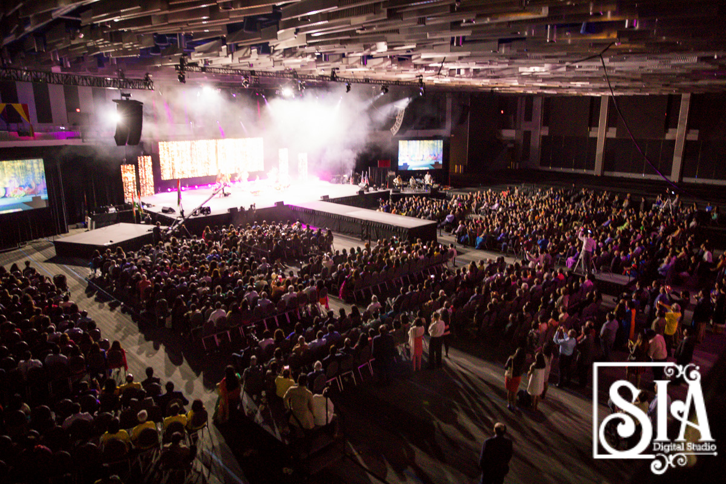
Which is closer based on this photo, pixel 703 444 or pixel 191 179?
pixel 703 444

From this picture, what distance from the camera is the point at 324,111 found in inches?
1168

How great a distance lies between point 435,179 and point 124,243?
860 inches

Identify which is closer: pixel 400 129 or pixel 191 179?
pixel 191 179

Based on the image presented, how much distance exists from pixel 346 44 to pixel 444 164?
24.4 metres

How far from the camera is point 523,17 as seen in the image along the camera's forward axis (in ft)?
20.5

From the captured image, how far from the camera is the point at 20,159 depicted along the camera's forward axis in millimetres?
16922

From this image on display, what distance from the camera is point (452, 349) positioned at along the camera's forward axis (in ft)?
31.9

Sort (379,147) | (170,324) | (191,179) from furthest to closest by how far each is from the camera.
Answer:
(379,147), (191,179), (170,324)

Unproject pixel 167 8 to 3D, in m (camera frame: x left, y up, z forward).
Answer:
(2.59, 3.09, 6.06)

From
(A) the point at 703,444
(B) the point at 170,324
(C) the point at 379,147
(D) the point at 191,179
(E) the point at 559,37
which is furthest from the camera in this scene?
(C) the point at 379,147

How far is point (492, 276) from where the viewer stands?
11.6 metres

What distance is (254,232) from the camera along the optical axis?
1619 cm

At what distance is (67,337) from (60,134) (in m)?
14.8

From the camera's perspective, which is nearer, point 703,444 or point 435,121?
point 703,444

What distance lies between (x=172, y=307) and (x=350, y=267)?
183 inches

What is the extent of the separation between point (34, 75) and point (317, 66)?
1024 centimetres

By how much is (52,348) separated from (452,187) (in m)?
27.9

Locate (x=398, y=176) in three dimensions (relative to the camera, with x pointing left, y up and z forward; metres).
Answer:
(-2.31, 4.29, 29.92)

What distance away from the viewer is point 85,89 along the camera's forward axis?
68.6 ft

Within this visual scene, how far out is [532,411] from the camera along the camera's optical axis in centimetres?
746

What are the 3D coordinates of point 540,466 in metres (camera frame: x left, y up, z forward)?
(-2.41, -3.06, 6.23)

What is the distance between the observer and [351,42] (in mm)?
9047
